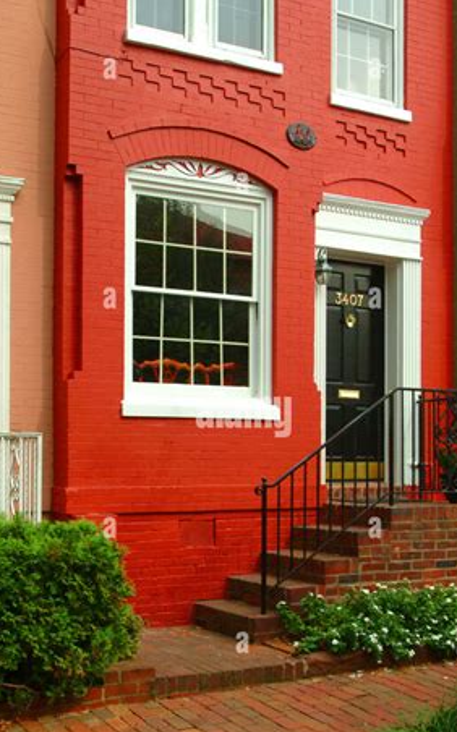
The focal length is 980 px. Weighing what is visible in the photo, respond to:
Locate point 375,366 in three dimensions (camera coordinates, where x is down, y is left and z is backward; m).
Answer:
(0.01, -1.56, -10.40)

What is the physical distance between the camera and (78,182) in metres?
8.34

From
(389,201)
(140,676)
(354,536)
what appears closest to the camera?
(140,676)

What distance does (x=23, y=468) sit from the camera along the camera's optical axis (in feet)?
24.4

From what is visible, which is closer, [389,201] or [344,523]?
[344,523]

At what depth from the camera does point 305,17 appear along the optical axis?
981 cm

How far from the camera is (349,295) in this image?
1019 cm

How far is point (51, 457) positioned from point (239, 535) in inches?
72.4

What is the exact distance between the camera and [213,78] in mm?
9105

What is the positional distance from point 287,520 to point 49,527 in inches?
129

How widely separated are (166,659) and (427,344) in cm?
502

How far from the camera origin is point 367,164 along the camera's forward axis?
398 inches

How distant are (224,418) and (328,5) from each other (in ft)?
14.1

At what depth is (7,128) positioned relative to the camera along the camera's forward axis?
8.24 meters

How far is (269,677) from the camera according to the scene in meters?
6.60

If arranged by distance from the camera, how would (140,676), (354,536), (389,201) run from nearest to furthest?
(140,676)
(354,536)
(389,201)

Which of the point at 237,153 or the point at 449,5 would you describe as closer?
the point at 237,153

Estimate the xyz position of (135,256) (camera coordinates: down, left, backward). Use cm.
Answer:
(-94, 81, -863)

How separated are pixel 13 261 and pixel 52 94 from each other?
1.51m

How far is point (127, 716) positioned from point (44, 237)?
4.18 metres

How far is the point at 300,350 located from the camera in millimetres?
9371

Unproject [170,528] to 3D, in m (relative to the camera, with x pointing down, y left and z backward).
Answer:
(1.40, 0.50, -8.35)
